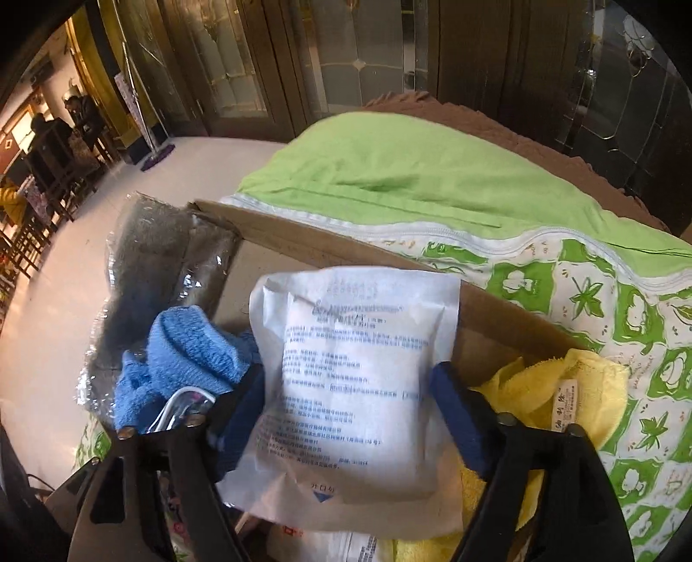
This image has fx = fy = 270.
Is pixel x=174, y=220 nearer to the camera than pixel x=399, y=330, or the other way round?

Pixel x=399, y=330.

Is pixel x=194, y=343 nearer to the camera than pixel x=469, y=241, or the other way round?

Pixel x=194, y=343.

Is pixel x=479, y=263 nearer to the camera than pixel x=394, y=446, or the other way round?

Pixel x=394, y=446.

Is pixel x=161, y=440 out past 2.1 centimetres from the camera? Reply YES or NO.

YES.

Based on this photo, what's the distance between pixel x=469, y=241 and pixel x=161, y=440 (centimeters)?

16 centimetres.

